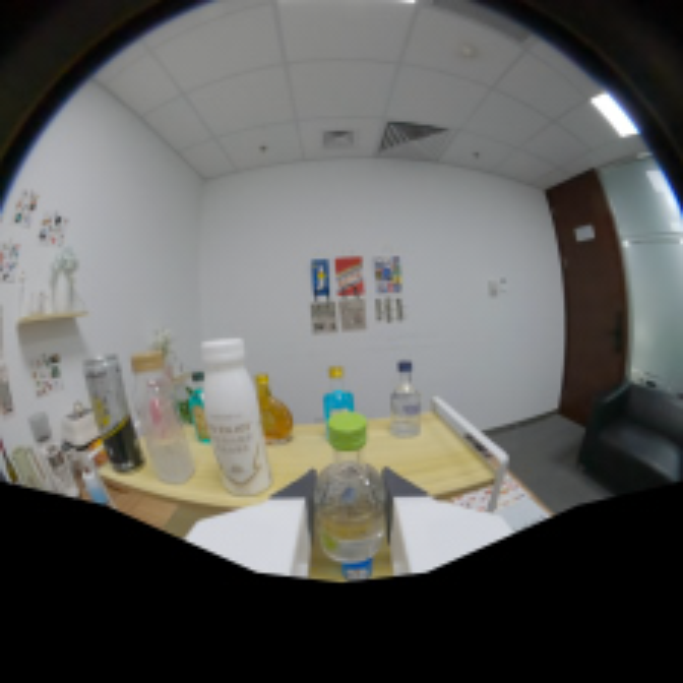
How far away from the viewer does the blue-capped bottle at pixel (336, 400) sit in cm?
31.4 cm.
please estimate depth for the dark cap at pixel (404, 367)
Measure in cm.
32.0 cm.
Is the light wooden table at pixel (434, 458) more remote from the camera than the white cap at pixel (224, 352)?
Yes.
